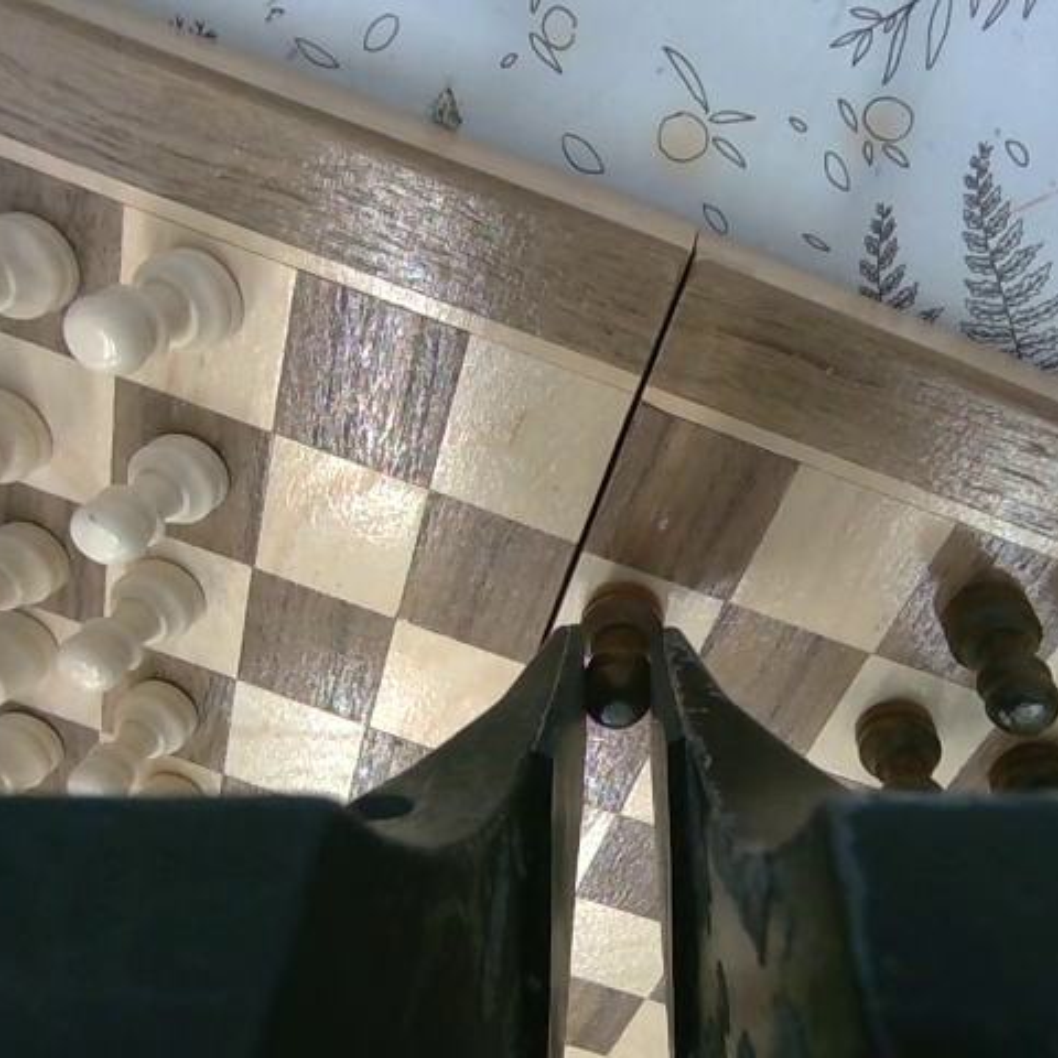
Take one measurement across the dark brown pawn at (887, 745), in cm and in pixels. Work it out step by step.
Real size ≈ 1.5 cm
Endpoints: (858, 745), (940, 745)
Size in the image = 940 - 858 = 82 px
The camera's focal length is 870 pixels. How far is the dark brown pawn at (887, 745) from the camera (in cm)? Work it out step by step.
Distance = focal length × real size / size in the image = 870 × 1.5 / 82 = 15.9 cm
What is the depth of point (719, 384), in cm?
14.0
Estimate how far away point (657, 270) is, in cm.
13.2
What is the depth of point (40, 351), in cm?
15.1
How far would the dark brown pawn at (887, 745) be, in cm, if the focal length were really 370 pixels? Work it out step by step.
Distance = focal length × real size / size in the image = 370 × 1.5 / 82 = 6.8 cm
